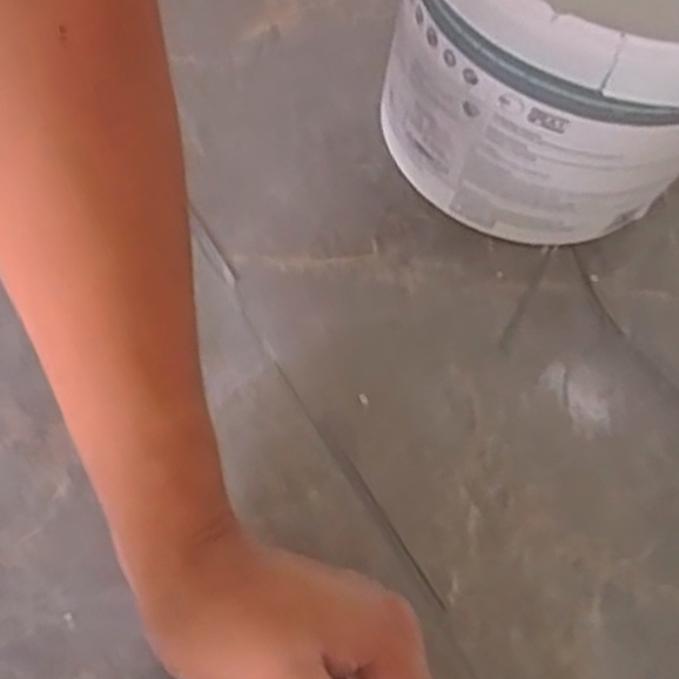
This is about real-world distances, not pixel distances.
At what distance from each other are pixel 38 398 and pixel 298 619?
18.2 cm

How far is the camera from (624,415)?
0.467 m

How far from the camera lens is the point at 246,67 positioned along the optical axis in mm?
525

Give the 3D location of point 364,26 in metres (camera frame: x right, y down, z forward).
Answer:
(0.014, -0.196, 0.557)

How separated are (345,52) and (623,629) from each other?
13.82 inches

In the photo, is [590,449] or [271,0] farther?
[271,0]

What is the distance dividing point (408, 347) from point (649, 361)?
124 millimetres

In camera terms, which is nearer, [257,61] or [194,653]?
[194,653]

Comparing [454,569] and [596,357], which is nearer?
[454,569]

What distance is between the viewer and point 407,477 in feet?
1.420

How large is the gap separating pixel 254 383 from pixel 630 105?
0.207 meters

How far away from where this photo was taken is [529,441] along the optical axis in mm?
451

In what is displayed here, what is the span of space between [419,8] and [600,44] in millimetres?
97

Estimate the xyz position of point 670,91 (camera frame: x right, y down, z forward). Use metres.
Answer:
(0.129, -0.099, 0.374)

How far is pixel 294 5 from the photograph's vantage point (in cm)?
55.4

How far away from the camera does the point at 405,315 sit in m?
0.471

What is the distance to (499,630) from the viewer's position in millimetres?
411

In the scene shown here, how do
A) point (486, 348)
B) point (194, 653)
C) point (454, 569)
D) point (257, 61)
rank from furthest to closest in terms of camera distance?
point (257, 61), point (486, 348), point (454, 569), point (194, 653)

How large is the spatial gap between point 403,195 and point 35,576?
28.1cm

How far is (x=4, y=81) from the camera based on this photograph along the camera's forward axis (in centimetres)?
30.7

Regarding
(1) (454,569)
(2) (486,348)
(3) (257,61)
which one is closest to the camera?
(1) (454,569)

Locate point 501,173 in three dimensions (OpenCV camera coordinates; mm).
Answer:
(77, -82, 450)

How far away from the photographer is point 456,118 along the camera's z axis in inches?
17.36
